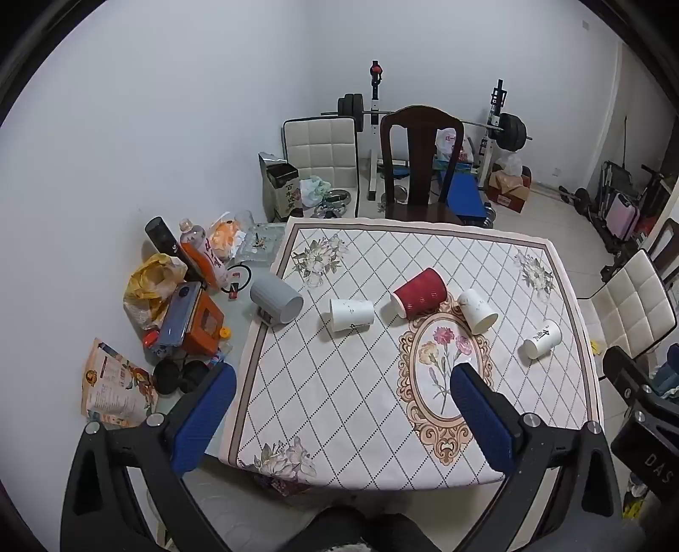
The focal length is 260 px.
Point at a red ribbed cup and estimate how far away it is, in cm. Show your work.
Position in the image: (425, 292)
Opposite edges: (396, 311), (442, 280)
Size in pixels = sqrt((442 - 396)^2 + (311 - 280)^2) = 55 px
Real size: about 12.1 cm
Depth = focal length * real size / size in pixels = 260 * 12.1 / 55 = 57.2 cm
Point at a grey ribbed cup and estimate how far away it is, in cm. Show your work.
Position in the image: (270, 292)
Opposite edges: (258, 277), (294, 318)
Size in pixels = sqrt((294 - 258)^2 + (318 - 277)^2) = 55 px
Real size: about 12.3 cm
Depth = focal length * real size / size in pixels = 260 * 12.3 / 55 = 58.1 cm
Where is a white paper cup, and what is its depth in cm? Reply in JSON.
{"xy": [479, 315], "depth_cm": 49.4}
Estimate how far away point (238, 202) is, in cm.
93.1
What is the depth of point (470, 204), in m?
1.59
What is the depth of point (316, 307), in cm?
61.0
